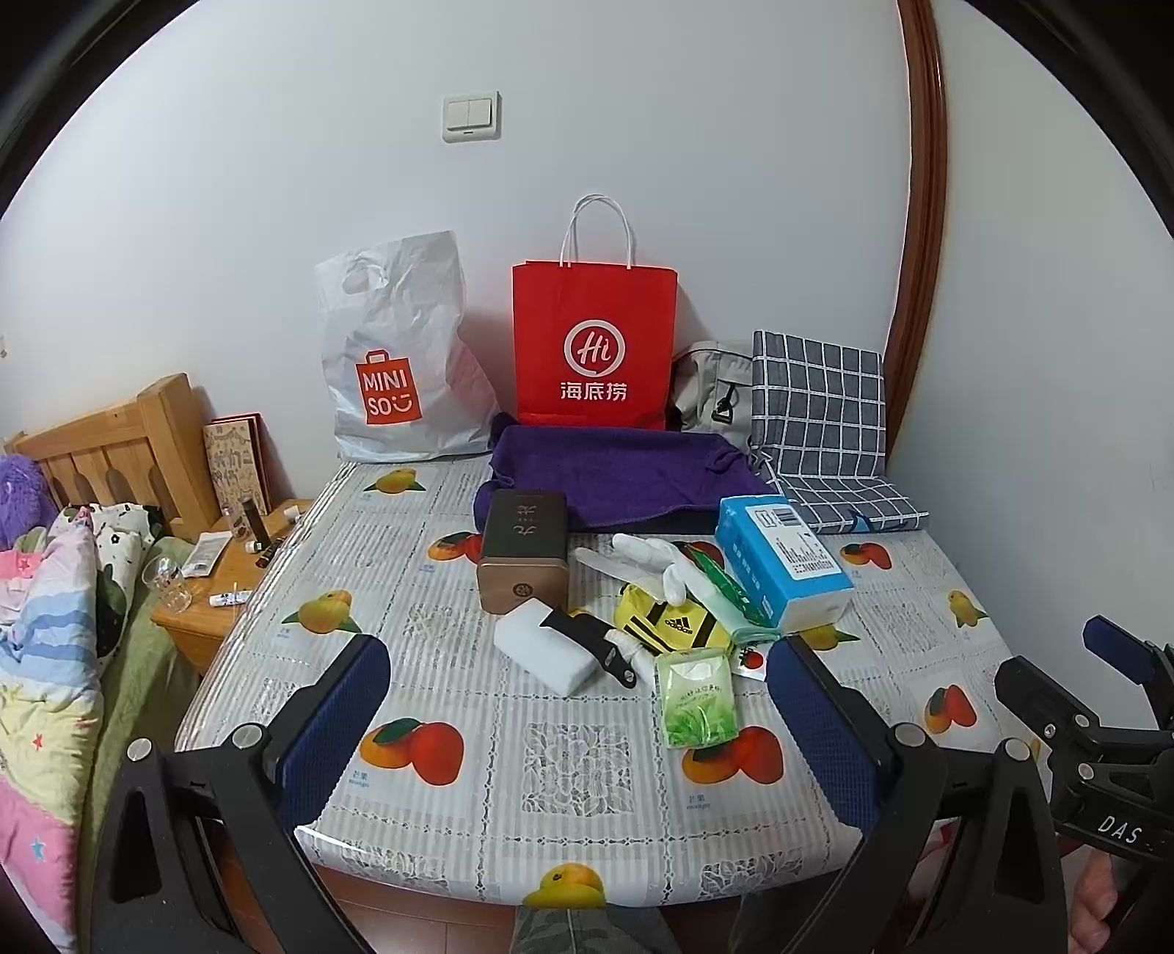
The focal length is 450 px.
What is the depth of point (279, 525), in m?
0.766
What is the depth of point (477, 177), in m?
0.544
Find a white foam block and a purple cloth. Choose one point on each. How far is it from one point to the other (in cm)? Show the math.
White foam block: at (560, 664), depth ≈ 33.5 cm
Purple cloth: at (621, 478), depth ≈ 61.4 cm
Difference across the image ≈ 17.7 cm
Depth difference = 61.4 - 33.5 = 27.9 cm
Straight-line distance = √(difference across the image² + depth difference²) = √(17.7² + 27.9²) = 33.0 cm
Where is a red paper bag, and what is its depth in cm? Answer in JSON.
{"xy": [593, 329], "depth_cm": 59.4}
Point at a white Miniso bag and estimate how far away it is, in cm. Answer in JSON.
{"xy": [409, 392], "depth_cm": 54.5}
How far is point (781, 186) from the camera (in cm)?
55.3
